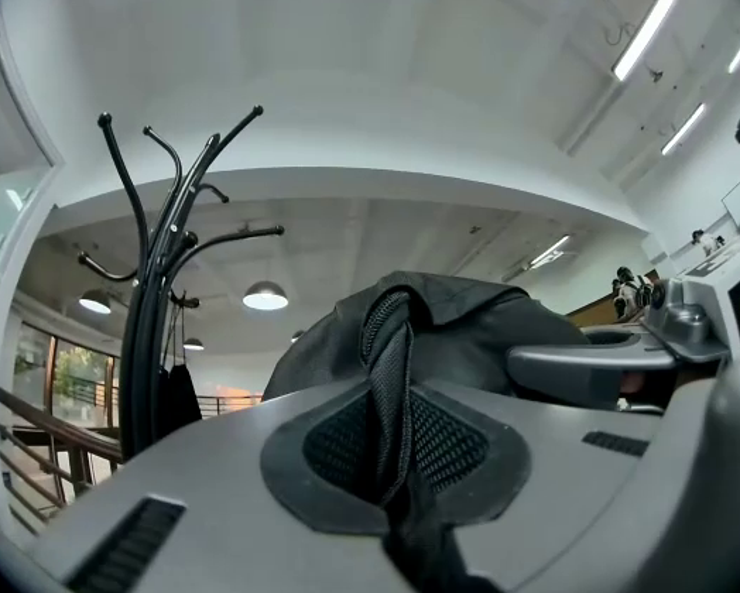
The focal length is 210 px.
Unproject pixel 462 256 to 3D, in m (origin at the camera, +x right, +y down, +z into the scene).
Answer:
(2.138, -0.911, 4.575)

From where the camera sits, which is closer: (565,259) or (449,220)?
(449,220)

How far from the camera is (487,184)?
1.116 m

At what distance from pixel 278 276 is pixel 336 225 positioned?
168.2 centimetres

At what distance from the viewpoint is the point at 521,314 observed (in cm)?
13.2

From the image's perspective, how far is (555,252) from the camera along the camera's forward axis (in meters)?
4.022

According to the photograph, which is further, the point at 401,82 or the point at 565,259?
the point at 565,259

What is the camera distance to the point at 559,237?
378.3 centimetres

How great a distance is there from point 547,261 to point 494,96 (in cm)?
460.5

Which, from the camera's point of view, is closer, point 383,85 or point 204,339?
point 383,85

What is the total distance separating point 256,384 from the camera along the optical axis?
5.198 m

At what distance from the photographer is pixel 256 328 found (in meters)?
5.162

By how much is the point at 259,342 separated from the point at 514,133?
21.974 ft

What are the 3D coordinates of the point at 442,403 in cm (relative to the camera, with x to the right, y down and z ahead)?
(2.9, 4.5, 8.2)

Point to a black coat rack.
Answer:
[150,325]

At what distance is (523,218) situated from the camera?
11.077 feet

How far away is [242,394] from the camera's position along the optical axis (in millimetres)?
5048

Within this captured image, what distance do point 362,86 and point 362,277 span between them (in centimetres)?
364.7

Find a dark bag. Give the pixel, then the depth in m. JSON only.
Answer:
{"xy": [496, 325], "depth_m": 0.135}
